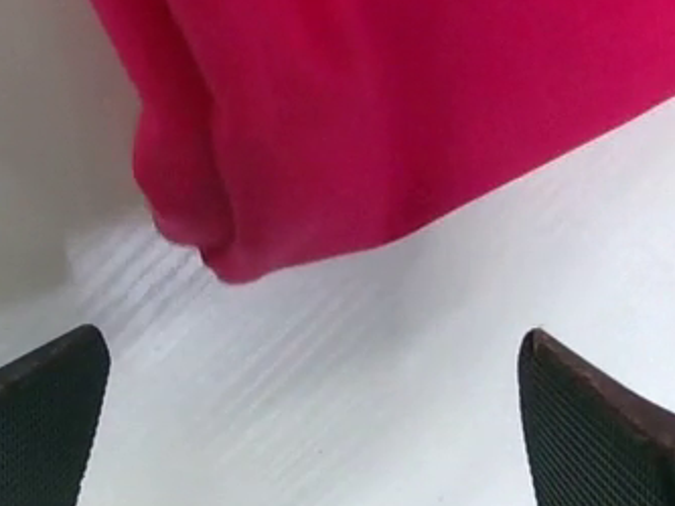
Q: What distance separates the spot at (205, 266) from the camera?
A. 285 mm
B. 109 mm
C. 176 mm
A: C
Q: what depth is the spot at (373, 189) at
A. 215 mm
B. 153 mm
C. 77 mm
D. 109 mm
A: B
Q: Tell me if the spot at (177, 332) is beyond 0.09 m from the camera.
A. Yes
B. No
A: A
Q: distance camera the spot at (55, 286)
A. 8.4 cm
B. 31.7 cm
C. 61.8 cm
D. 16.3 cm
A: D
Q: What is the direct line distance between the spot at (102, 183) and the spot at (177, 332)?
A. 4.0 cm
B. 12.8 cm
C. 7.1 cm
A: A
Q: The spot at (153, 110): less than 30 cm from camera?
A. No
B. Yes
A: B
